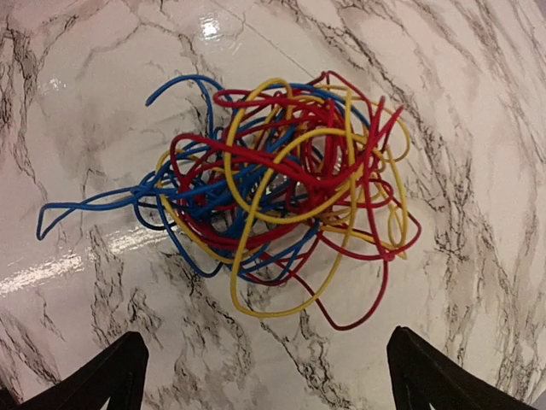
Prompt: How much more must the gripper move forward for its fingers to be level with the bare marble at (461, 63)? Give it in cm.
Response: ~15.5 centimeters

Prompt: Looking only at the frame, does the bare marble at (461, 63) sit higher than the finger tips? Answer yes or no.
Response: yes

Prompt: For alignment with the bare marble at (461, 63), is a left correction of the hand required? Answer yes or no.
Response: no

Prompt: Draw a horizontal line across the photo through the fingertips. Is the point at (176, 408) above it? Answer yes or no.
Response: no

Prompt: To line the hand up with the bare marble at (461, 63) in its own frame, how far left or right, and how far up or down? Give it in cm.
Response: right 16.1 centimeters, up 10.9 centimeters

